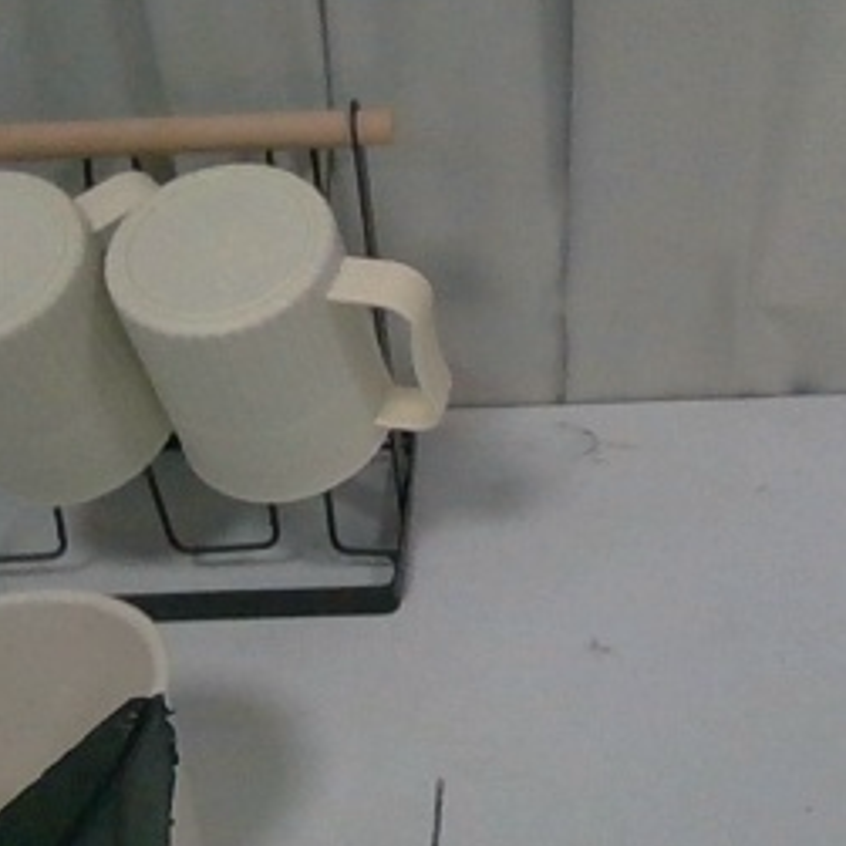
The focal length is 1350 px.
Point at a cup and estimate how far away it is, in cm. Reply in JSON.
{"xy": [244, 305], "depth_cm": 41.1}
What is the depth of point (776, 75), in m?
0.53
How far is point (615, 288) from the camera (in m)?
0.59
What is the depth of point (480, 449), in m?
0.61
